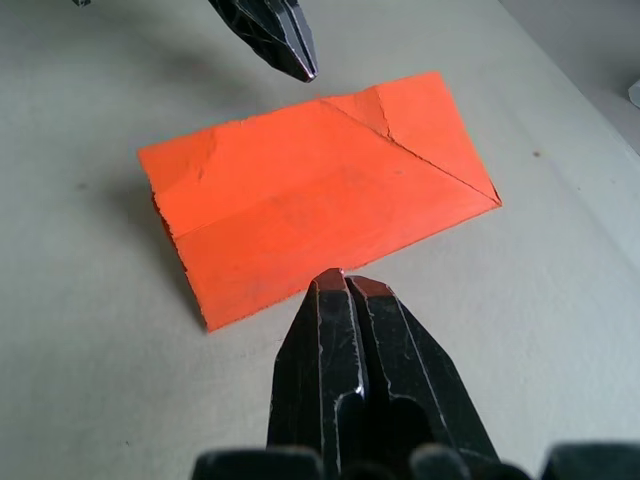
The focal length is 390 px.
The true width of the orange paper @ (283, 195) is 7.2 centimetres.
